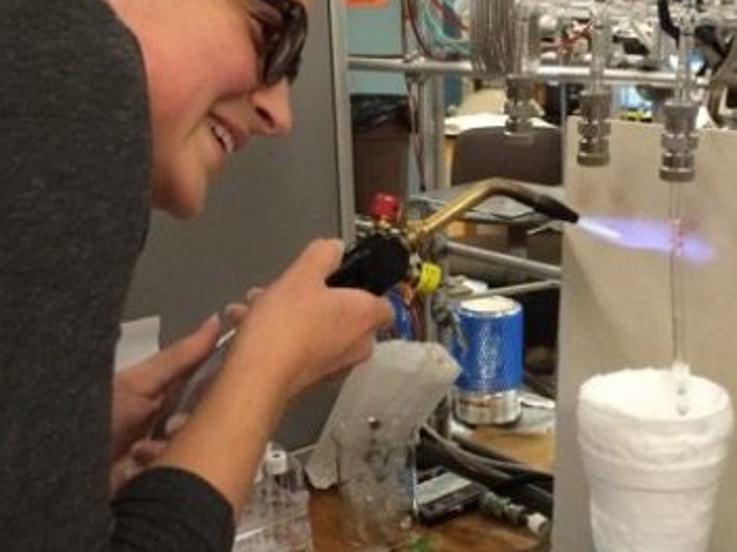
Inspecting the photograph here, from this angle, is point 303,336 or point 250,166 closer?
point 303,336

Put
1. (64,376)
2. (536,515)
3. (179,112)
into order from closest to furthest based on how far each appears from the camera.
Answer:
1. (64,376)
2. (179,112)
3. (536,515)

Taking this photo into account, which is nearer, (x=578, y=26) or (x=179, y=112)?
(x=179, y=112)

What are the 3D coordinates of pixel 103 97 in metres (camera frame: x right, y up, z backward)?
(-0.13, 0.09, -0.51)

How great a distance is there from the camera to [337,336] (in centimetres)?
79

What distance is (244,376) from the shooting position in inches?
27.4

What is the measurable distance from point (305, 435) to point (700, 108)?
0.83 m

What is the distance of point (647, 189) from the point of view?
1.09 metres

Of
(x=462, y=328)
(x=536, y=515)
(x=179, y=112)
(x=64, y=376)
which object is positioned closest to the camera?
(x=64, y=376)

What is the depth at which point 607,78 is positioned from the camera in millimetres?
1145

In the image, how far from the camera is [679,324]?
106 centimetres

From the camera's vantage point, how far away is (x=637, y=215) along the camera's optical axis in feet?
3.61

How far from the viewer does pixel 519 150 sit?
230 centimetres

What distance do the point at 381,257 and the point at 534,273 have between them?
67 centimetres

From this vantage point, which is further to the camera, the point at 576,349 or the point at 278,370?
the point at 576,349

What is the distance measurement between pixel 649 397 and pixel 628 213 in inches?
9.9

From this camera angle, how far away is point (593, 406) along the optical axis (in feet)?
3.06

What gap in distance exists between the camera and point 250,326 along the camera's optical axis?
2.42 feet

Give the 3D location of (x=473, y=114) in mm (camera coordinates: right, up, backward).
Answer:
(400, 616, -3952)

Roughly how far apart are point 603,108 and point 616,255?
0.54 ft

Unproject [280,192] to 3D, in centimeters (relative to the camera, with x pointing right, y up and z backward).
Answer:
(-12, 12, -150)

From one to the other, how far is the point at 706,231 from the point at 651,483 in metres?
0.28

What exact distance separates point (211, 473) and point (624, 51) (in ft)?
3.20
